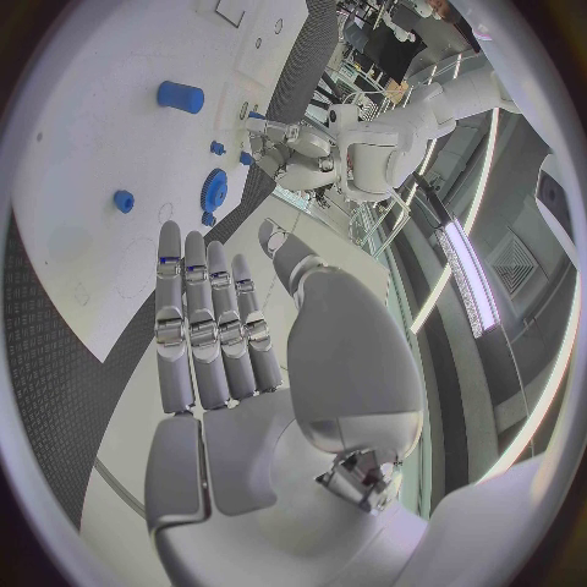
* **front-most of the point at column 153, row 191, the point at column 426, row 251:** the point at column 153, row 191
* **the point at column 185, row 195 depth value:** 18.2 centimetres
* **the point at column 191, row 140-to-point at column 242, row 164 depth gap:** 16.2 centimetres
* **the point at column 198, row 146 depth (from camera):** 15.7 centimetres
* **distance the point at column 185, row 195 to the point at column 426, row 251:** 288.7 centimetres
